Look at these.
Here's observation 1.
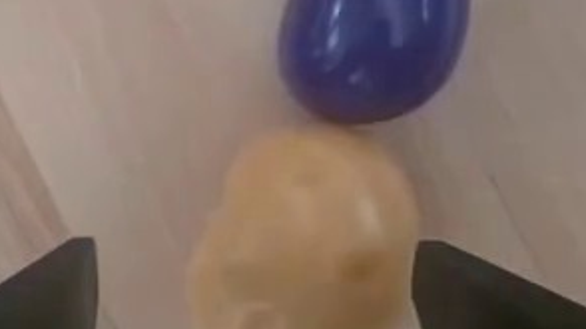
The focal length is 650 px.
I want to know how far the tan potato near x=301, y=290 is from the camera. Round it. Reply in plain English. I'd estimate 12 cm.
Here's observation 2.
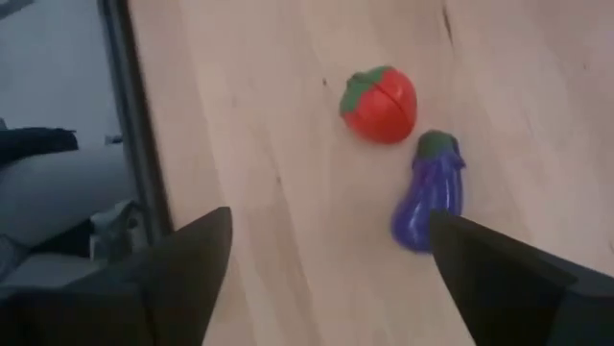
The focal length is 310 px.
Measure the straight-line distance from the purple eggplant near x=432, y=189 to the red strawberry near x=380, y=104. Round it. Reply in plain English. roughly 5 cm
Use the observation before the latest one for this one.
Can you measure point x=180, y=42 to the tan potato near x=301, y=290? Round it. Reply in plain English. approx 7 cm
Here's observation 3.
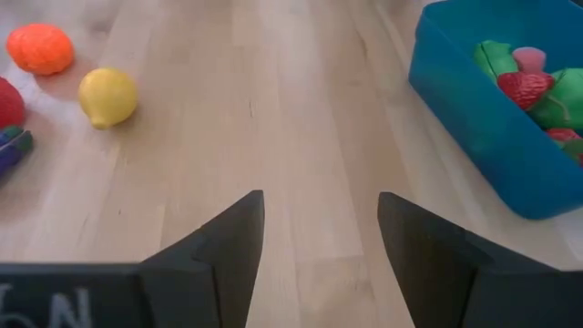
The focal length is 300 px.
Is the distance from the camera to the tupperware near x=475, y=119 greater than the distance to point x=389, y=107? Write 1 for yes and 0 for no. 0
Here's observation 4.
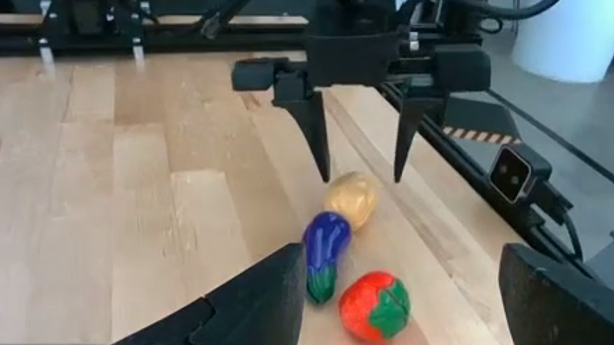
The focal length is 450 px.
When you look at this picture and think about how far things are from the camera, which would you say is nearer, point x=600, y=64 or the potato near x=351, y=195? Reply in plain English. The potato near x=351, y=195 is closer to the camera.
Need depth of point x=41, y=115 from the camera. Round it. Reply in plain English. Close to 50 cm.
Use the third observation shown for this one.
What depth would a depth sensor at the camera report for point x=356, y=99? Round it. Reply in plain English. 28 cm or so.
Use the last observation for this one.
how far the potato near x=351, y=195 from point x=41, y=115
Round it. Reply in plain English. They're about 35 cm apart.
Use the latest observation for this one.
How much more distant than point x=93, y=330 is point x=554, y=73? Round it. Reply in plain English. Close to 274 cm.
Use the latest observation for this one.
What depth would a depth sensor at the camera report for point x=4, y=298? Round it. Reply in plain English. Estimated at 31 cm.
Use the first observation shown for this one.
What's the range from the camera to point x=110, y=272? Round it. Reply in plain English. The depth is 15 cm.
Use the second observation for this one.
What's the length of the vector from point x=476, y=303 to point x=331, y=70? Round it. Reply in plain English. Looks like 17 cm.
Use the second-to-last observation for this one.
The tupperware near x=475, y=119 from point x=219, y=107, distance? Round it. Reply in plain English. I'd say 22 cm.
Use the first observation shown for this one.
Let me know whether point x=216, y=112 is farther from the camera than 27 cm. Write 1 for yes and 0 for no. 0
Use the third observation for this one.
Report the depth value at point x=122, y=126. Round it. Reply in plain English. Approximately 27 cm.
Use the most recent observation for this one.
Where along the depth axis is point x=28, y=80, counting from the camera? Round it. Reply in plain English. Its depth is about 57 cm.
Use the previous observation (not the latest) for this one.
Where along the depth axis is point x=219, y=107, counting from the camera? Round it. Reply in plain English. The depth is 28 cm.
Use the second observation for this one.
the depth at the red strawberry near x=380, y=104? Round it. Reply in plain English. I'd say 17 cm.
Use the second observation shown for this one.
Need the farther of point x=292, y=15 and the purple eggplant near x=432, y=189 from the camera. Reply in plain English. It would be point x=292, y=15.
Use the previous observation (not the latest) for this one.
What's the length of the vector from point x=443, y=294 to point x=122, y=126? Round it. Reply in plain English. Around 28 cm.
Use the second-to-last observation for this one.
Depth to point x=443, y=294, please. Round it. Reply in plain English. Maybe 7 cm.
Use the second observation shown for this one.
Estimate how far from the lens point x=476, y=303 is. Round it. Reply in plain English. It's about 9 cm away.
